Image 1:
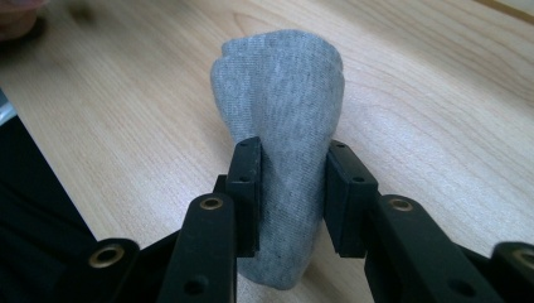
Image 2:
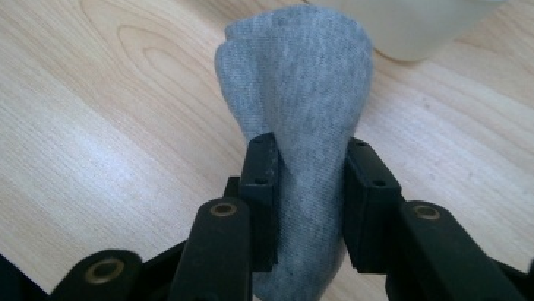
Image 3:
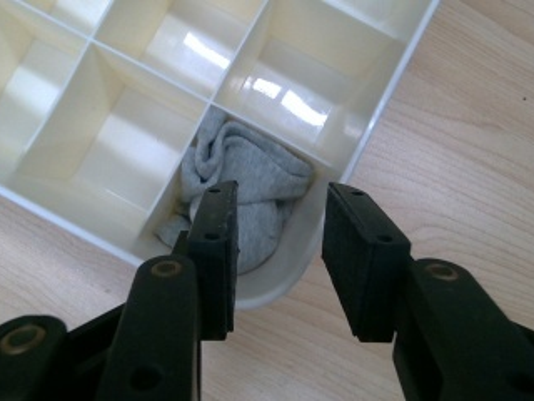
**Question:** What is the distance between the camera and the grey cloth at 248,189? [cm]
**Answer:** 15.9 centimetres

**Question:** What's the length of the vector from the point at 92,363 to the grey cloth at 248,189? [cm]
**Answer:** 10.5 centimetres

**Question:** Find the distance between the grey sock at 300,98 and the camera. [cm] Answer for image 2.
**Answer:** 8.3 centimetres

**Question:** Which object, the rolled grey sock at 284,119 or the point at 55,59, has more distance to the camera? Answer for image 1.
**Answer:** the point at 55,59

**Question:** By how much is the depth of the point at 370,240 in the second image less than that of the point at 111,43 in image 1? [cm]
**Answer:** 10.1 centimetres

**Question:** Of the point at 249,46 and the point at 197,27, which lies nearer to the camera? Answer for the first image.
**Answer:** the point at 249,46

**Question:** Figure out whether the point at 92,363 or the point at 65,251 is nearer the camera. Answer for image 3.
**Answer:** the point at 92,363

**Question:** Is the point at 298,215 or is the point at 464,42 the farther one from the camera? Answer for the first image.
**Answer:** the point at 464,42

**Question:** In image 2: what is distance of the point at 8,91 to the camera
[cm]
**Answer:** 19.1 centimetres

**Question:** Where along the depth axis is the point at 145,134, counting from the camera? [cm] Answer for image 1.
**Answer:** 15.0 centimetres

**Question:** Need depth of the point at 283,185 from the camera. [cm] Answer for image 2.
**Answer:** 8.9 centimetres

